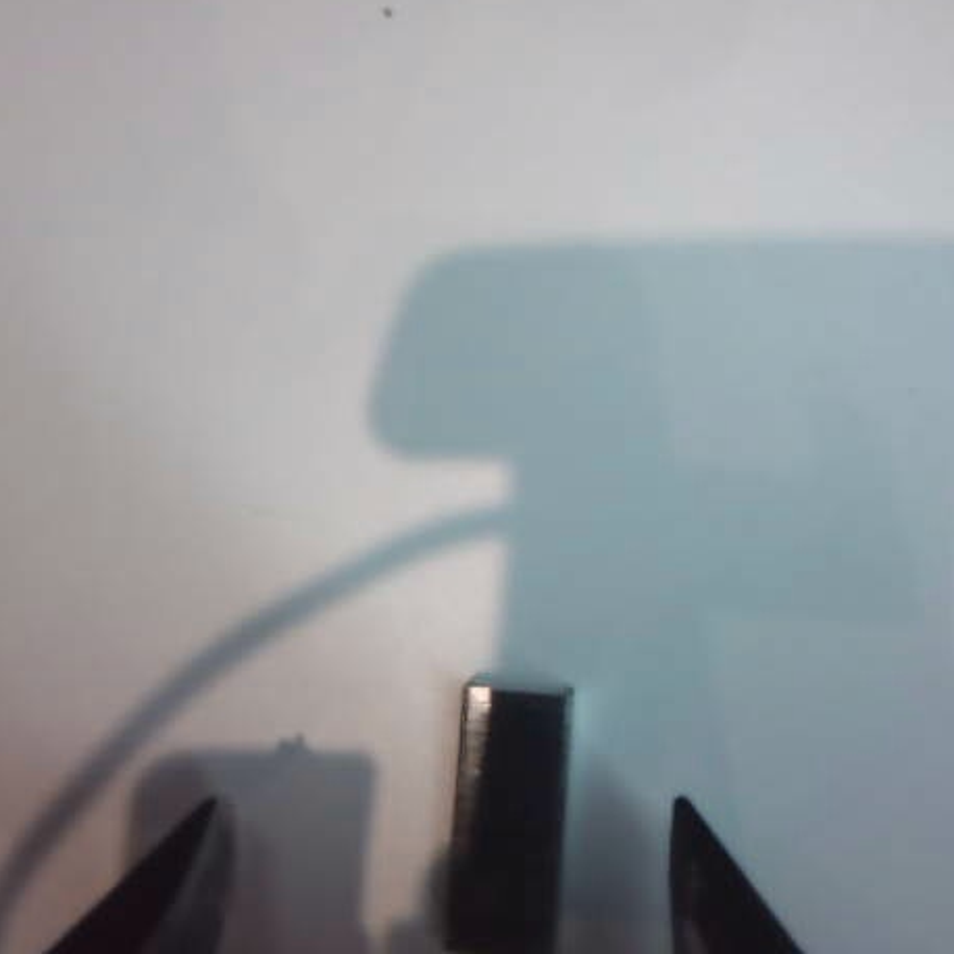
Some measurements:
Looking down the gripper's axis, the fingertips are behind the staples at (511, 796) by 1.0 centimetres.
